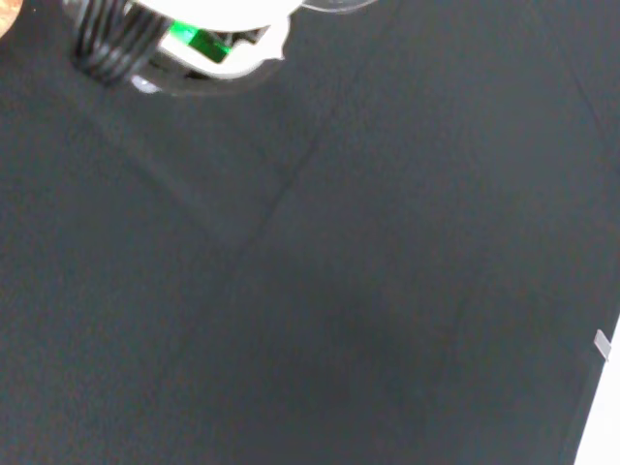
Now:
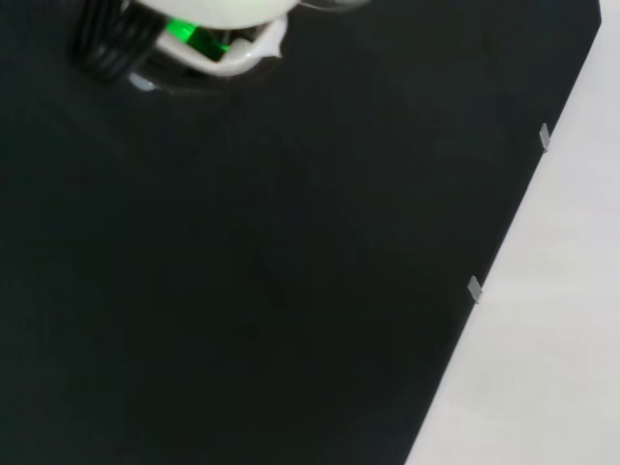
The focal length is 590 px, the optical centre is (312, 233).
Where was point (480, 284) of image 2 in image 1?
[608, 339]
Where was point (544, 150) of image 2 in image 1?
out of view
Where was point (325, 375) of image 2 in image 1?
[441, 449]
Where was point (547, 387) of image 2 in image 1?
out of view
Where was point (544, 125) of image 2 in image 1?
out of view
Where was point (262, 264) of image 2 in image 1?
[356, 322]
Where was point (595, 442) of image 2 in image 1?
out of view
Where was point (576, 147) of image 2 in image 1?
out of view
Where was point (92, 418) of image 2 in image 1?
out of view
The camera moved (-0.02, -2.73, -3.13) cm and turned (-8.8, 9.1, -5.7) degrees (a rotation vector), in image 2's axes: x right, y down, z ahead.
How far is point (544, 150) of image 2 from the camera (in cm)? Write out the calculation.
Same point in image 1: out of view, so can't triangulate
Depth ≈ 89.2 cm
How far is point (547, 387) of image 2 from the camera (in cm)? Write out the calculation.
Same point in image 1: out of view, so can't triangulate
Depth ≈ 68.8 cm
